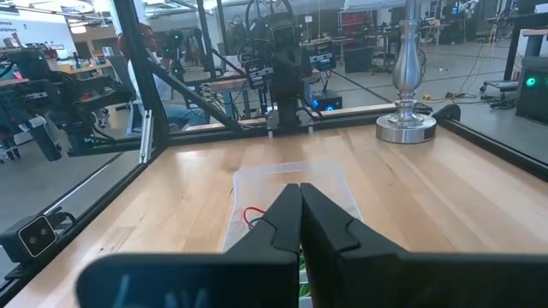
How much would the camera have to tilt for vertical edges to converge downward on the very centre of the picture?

68°

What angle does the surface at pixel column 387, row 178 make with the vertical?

90°

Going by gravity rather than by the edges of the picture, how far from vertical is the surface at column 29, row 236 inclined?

10°

